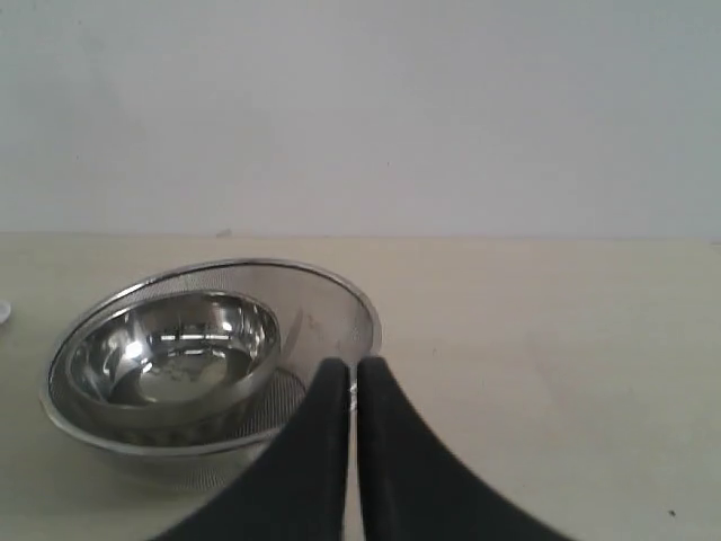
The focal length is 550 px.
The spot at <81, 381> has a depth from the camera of 36 cm.
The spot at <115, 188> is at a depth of 72 cm.
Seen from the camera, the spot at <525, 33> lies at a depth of 59 cm.
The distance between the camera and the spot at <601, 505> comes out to 34 cm.
